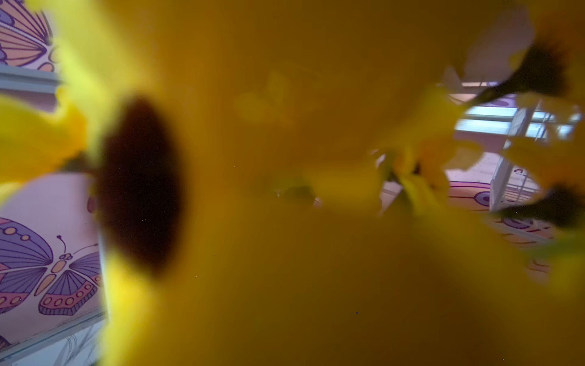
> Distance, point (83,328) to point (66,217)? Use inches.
Around 7.4 inches
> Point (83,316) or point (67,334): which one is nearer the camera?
Point (67,334)
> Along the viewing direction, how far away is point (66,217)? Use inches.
Around 14.8 inches
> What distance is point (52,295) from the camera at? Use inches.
Around 15.4 inches
